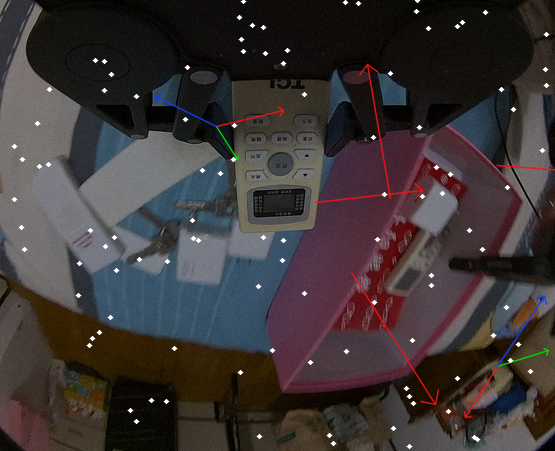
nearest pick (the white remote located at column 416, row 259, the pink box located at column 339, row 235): The pink box
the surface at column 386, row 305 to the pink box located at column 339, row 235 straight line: 20.7 cm
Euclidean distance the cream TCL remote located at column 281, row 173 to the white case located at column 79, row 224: 20.6 cm
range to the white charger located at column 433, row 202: 25.4 cm
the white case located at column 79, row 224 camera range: 19.4 cm
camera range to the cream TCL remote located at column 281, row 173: 13.9 cm
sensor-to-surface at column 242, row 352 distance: 100.7 cm
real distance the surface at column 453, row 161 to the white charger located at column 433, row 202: 7.6 cm
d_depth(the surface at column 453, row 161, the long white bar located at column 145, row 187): 7.1 cm
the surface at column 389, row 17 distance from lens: 3.7 cm
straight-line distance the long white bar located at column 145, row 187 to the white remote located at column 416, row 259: 33.0 cm
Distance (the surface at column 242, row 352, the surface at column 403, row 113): 115.9 cm
